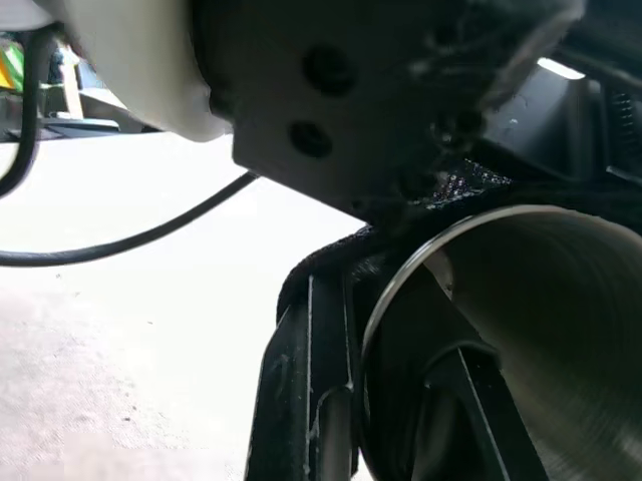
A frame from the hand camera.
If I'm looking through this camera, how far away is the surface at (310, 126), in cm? about 6.0 centimeters
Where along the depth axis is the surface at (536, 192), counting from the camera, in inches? about 2.7 inches
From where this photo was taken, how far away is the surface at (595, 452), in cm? about 8.9 centimeters
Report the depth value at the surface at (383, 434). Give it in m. about 0.064 meters
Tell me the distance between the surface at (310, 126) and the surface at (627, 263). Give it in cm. about 6.7 centimeters
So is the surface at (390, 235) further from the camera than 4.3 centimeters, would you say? yes
